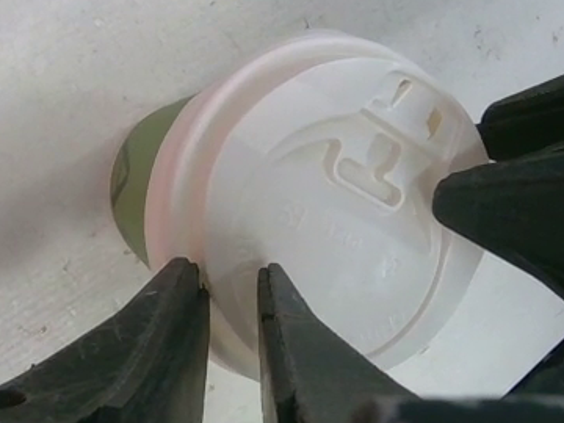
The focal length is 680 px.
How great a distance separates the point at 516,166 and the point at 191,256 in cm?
7.0

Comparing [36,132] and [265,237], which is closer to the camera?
[265,237]

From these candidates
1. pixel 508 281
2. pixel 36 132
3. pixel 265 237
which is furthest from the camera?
pixel 508 281

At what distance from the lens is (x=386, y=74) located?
0.524ft

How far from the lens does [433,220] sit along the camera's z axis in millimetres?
171

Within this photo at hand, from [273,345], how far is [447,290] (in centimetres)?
9.1

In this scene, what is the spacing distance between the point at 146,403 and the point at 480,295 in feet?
0.97

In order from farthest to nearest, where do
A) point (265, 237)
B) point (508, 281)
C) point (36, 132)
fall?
point (508, 281), point (36, 132), point (265, 237)

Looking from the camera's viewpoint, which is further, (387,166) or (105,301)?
(105,301)

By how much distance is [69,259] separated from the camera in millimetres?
248

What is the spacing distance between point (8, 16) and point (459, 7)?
20.6cm

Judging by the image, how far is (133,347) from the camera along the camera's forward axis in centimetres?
9.3

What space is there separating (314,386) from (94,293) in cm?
19.0

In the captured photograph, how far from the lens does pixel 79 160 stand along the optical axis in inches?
9.70

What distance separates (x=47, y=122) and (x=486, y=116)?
0.499 ft

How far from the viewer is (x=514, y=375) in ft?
1.21

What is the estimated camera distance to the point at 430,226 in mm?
171

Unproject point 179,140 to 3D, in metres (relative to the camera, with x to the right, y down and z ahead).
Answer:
(-0.023, -0.016, 0.152)

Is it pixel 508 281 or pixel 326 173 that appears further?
pixel 508 281

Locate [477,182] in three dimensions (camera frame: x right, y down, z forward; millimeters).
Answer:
(41, -6, 145)

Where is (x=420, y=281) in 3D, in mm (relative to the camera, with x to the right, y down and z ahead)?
(35, 17, 172)

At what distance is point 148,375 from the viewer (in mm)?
84

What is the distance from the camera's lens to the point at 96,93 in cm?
24.7
